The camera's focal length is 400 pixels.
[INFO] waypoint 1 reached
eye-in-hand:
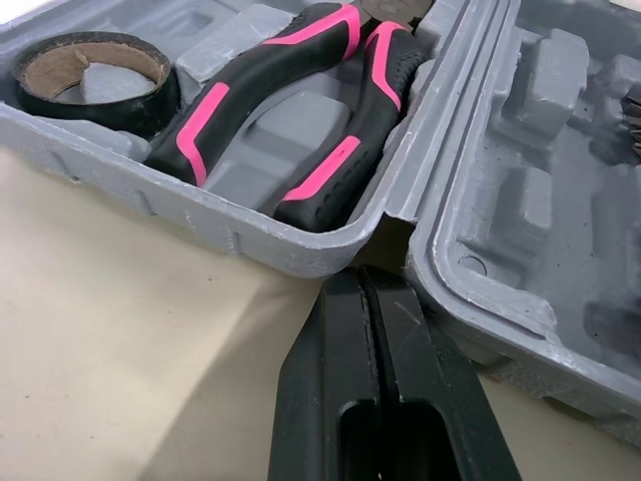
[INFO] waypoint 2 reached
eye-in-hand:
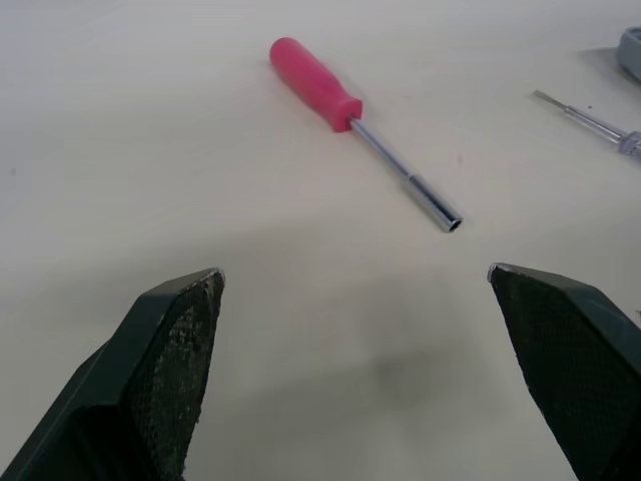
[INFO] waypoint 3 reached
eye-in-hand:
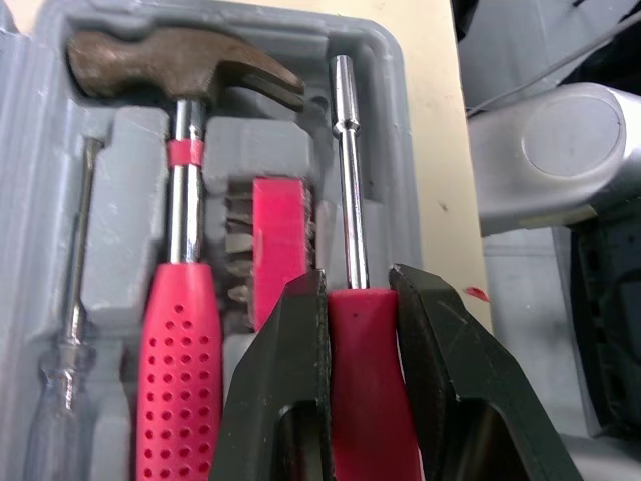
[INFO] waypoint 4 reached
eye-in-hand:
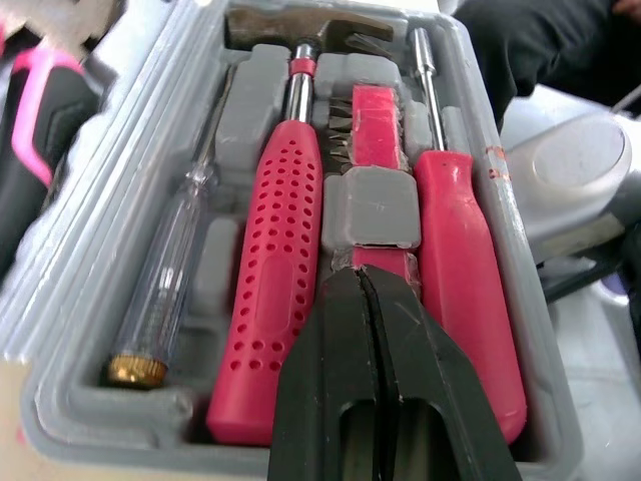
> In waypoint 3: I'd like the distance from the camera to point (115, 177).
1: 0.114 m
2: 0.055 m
1: 0.114 m
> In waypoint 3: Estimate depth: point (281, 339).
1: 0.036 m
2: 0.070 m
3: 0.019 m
2: 0.070 m
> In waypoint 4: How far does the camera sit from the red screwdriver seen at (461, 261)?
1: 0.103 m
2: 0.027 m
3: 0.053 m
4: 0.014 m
1: 0.103 m
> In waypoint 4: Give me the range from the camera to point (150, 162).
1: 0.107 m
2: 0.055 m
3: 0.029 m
1: 0.107 m
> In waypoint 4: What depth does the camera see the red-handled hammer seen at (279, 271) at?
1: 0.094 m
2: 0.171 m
1: 0.094 m
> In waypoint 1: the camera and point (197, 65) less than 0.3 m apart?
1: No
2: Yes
2: Yes
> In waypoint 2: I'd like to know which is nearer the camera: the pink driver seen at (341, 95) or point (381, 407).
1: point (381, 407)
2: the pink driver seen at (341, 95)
1: point (381, 407)
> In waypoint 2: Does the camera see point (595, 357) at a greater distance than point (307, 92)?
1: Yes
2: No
2: No
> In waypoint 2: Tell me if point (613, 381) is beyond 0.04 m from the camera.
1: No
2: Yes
2: Yes
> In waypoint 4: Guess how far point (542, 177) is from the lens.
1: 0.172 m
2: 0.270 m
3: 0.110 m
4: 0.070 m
2: 0.270 m
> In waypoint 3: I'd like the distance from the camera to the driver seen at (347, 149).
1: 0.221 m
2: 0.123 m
2: 0.123 m
